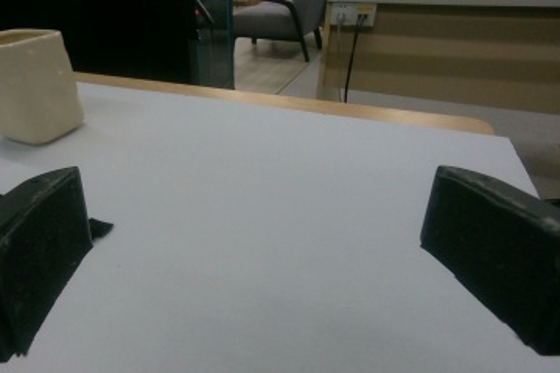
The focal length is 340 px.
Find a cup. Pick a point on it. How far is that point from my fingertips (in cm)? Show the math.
Where the fingertips would meet: at (258, 206), depth ≈ 11.2 cm
Cup: at (14, 59), depth ≈ 32.5 cm
Ahead = object depth - fingertip depth = 32.5 - 11.2 = 21.3 cm
Right of the fingertips ≈ -21.8 cm
Down from the fingertips ≈ -12.9 cm
Straight-line distance = √(ahead² + right² + down²) = √(21.3² + (-21.8)² + (-12.9)²) = 33.1 cm
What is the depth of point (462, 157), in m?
0.326
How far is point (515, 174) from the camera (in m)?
0.299
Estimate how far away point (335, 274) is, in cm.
21.5
